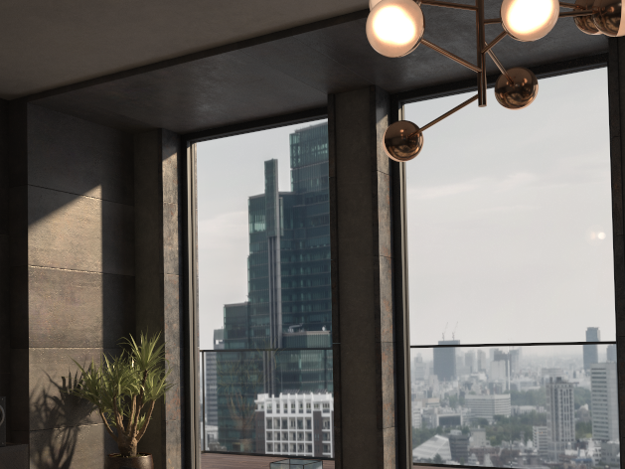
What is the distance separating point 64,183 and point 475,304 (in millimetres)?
3187

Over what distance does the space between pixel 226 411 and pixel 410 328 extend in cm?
174

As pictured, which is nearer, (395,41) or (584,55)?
(395,41)

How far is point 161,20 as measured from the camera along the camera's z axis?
5136 millimetres

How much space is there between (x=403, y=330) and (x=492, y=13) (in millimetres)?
2264

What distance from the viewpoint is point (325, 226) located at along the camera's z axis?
6.76m

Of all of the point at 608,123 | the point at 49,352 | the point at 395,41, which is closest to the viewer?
the point at 395,41

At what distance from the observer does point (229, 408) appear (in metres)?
7.01

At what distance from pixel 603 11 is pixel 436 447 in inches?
141

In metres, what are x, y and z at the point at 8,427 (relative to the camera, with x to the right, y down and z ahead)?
(-2.22, 1.40, 6.16)

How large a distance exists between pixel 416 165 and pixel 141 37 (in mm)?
2192

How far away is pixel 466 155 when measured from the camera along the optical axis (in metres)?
6.29

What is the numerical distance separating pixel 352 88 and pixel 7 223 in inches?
106

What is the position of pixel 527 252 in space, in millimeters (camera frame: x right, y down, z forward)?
(1419, 131, 6001)

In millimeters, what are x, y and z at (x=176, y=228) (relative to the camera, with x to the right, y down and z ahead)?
(-1137, -55, 7303)

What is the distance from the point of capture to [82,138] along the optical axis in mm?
6895

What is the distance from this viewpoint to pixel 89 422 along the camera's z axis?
6.63 metres

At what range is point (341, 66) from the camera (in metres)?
5.92

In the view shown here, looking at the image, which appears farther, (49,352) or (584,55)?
(49,352)

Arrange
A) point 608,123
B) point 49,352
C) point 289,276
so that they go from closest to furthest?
point 608,123 < point 49,352 < point 289,276

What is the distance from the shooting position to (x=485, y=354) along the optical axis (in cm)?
605

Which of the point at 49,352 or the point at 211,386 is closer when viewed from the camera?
the point at 49,352

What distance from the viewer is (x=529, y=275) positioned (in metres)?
5.98
